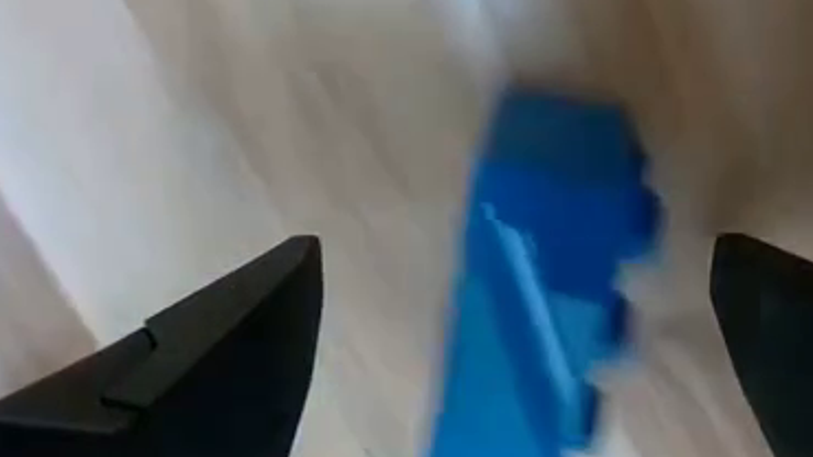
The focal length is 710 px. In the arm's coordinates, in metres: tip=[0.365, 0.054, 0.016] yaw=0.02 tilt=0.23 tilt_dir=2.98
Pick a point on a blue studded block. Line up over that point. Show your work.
Blue studded block: pixel (543, 304)
Where the gripper would land: (515, 271)
Offset right in the picture ≈ 0.005 m
Offset up in the picture ≈ -0.001 m
Picture right, in the arm's axes = (cos(yaw), sin(yaw)) = (cos(0.02), sin(0.02)) = (1.000, 0.020)
Picture up, in the arm's axes = (-sin(yaw), cos(yaw)) = (-0.020, 1.000)
Move = offset right · picture right + offset up · picture up = 0.005 · (1.000, 0.020) + (-0.001) · (-0.020, 1.000) = (0.005, -0.001) m
New position = tip + move = (0.365, 0.054) + (0.005, -0.001) = (0.370, 0.053) m
Distance to move = √(0.005² + (-0.001)²) = 0.005 m
Already lined up (within 0.02 m)? 0.005 < 0.02, so yes
